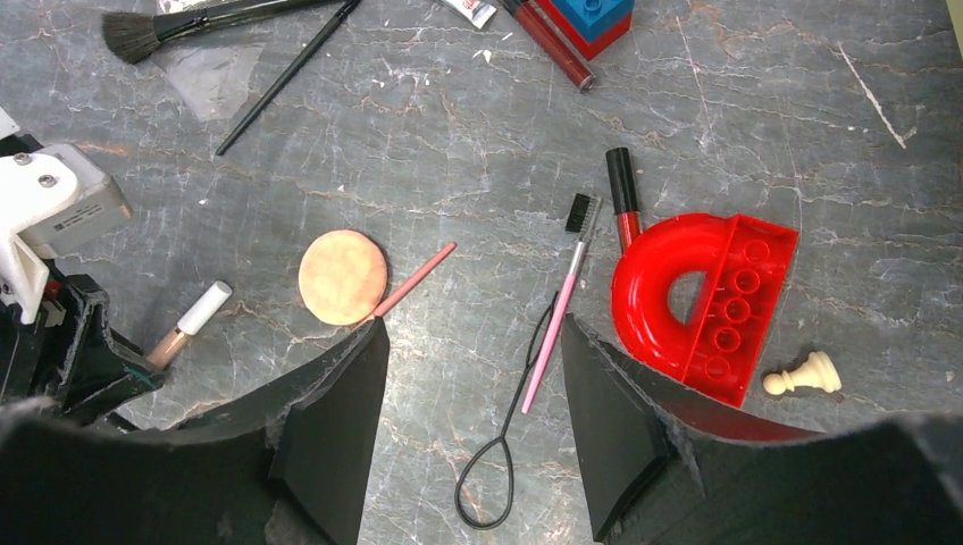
Q: When the concealer tube seen at (x=215, y=298) is dragged toward the photo's centre, which side of it leads, left or right?
A) left B) right
A: B
Q: To slide the concealer tube seen at (x=215, y=298) away from the thin brush seen at (x=586, y=204), which way should I push it, left or right, from the camera's view?
A) right B) left
A: B
Q: Does a band rising from the image's bottom edge touch the big black brush seen at (x=135, y=33) before it touches the concealer tube seen at (x=215, y=298)?
A) no B) yes
A: A
Q: Would you disagree or agree with calling it a mistake to say the thin brush seen at (x=586, y=204) is left of the gripper from the camera's view?
A) agree B) disagree
A: A
